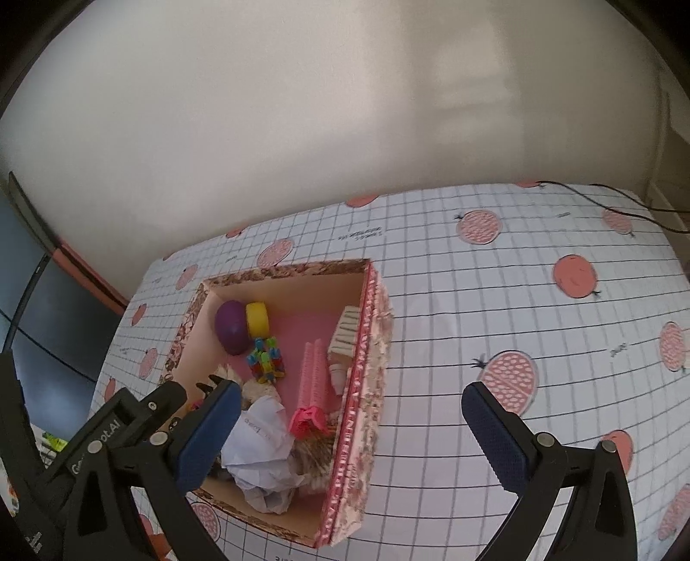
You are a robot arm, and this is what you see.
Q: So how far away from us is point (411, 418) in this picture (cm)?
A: 21.4 centimeters
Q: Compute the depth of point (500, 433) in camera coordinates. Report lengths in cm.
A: 6.7 centimeters
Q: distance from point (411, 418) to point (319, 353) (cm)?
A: 11.0 centimeters
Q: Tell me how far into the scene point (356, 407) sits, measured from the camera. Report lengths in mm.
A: 163 millimeters
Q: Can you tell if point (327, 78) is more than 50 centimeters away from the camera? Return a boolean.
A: False
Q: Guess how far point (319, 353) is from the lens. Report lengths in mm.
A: 262 millimeters
